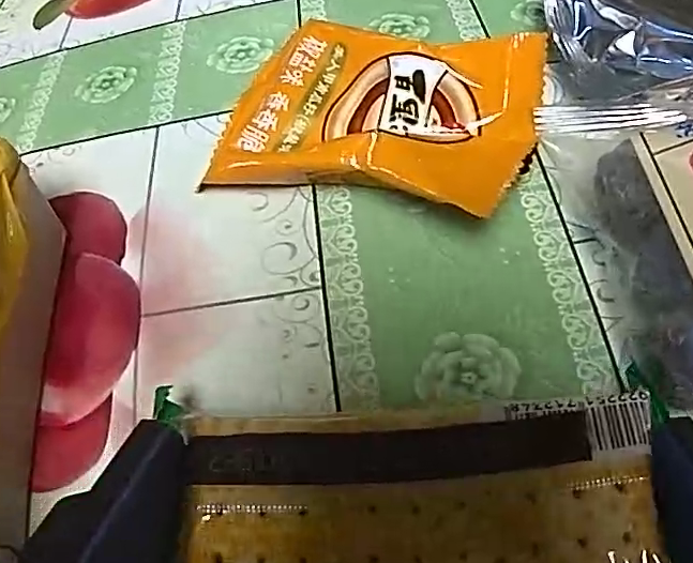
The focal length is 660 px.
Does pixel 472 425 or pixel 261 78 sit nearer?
pixel 472 425

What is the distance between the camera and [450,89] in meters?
0.161

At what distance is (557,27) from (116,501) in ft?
0.555

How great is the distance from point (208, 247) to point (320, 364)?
0.045m

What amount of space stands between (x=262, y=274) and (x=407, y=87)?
0.196 feet

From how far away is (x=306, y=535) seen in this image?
103 millimetres

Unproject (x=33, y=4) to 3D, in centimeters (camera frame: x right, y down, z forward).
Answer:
(-14.2, -12.0, 25.2)

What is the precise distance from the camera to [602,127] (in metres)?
0.171

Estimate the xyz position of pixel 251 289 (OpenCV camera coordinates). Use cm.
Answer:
(-2.3, 0.2, 15.7)

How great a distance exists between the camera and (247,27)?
217 millimetres

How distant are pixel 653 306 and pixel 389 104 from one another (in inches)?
3.21

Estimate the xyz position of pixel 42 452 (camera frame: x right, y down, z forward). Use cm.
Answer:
(-7.1, 4.0, 13.8)

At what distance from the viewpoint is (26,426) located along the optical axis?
13.4 cm

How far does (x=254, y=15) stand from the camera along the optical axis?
22.2 cm

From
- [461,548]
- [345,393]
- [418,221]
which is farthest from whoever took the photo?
[418,221]

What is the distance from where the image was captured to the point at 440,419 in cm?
11.2

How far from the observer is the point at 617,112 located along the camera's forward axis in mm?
164

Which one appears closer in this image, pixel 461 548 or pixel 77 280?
pixel 461 548

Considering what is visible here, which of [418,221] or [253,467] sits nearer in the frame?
[253,467]

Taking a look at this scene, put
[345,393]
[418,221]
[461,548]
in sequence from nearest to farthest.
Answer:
[461,548] < [345,393] < [418,221]

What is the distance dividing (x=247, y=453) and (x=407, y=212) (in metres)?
0.077

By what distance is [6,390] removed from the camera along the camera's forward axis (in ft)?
0.415

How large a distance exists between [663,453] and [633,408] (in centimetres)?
1.2
